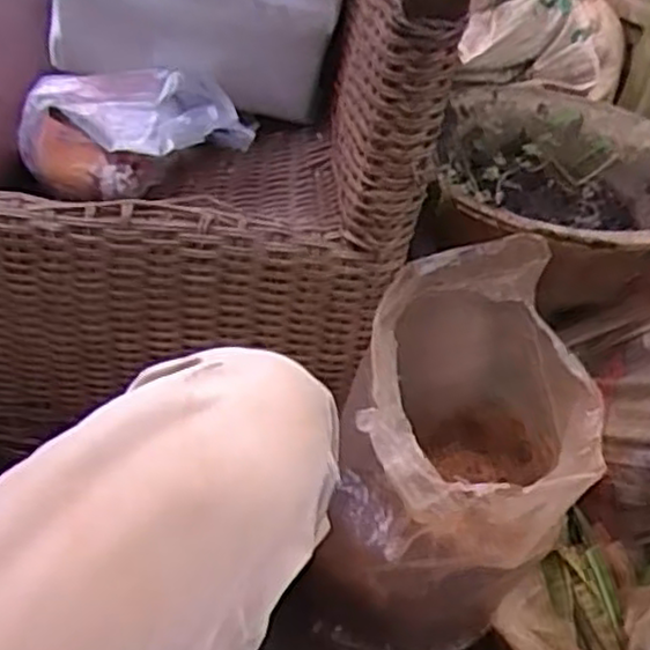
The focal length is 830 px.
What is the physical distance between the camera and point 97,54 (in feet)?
2.597

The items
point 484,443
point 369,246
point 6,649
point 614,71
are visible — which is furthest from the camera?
point 614,71

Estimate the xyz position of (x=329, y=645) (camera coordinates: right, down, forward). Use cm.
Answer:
(0.4, 32.8, 83.8)

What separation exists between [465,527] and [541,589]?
0.213m

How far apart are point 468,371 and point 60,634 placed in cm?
59.8

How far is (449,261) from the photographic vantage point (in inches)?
26.82

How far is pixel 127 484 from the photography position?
16.09 inches

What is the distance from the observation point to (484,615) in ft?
2.465

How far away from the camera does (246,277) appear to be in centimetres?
66.3

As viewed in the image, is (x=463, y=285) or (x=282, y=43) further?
(x=282, y=43)

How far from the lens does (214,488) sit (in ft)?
1.354

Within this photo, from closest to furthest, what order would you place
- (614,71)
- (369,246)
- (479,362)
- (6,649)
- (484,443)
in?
(6,649) → (369,246) → (484,443) → (479,362) → (614,71)

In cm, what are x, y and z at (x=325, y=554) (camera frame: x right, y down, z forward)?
(0.1, 20.3, 72.6)

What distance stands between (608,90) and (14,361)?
0.895 meters

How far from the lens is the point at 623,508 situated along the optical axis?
85.2 centimetres

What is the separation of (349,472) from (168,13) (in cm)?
44.6

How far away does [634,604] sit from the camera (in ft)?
2.630

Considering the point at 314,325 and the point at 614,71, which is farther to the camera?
the point at 614,71

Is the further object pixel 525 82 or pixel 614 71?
pixel 614 71

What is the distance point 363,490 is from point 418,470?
117 millimetres

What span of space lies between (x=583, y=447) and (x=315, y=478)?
0.987 ft

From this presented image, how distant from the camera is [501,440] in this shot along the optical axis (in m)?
0.782

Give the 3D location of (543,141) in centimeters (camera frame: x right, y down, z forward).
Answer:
(25.9, -21.8, 98.7)
